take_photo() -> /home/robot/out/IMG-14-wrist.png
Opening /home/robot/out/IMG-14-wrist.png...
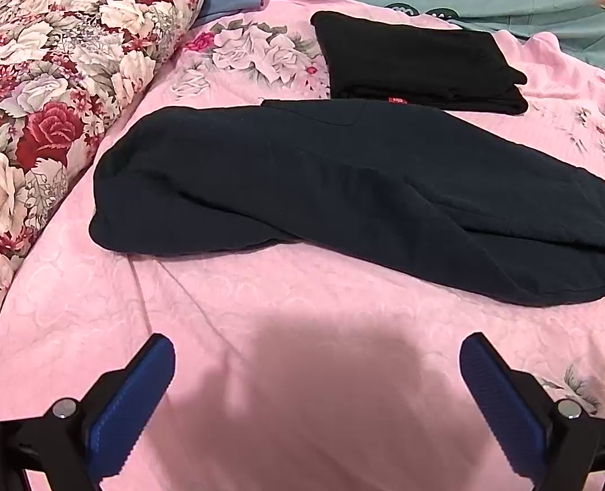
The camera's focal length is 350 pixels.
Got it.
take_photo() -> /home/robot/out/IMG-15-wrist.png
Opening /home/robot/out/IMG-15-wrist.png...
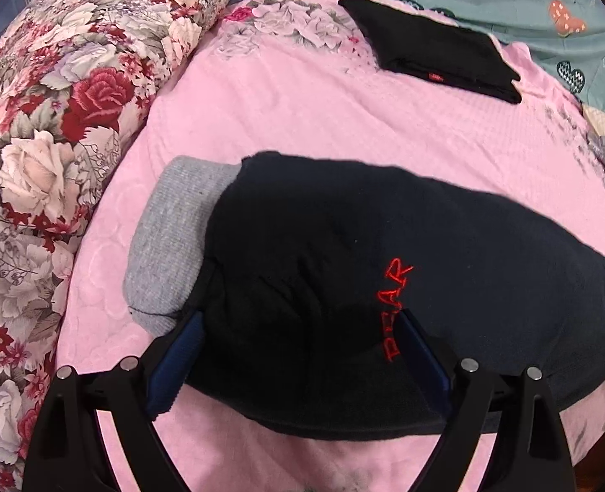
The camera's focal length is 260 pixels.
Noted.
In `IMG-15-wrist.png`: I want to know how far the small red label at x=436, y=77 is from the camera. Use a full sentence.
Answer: Seen from the camera, the small red label at x=436, y=77 lies at a depth of 0.235 m.
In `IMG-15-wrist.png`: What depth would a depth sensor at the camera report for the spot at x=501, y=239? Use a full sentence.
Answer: Seen from the camera, the spot at x=501, y=239 lies at a depth of 0.136 m.
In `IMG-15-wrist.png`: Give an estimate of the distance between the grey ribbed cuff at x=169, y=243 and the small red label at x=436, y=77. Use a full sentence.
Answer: Measured point to point, the grey ribbed cuff at x=169, y=243 and the small red label at x=436, y=77 are 0.330 m apart.
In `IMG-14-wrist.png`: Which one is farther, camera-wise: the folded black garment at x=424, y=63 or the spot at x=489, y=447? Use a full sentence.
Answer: Of the pair the folded black garment at x=424, y=63 and the spot at x=489, y=447, the one farther out is the folded black garment at x=424, y=63.
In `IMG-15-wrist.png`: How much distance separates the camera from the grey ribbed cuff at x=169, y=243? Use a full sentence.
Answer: The distance from the camera to the grey ribbed cuff at x=169, y=243 is 0.112 m.
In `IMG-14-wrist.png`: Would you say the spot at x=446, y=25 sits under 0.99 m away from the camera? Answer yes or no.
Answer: Yes
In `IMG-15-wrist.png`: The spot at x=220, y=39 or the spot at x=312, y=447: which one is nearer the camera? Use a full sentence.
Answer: Of the spot at x=220, y=39 and the spot at x=312, y=447, the one in front from the camera's view is the spot at x=312, y=447.
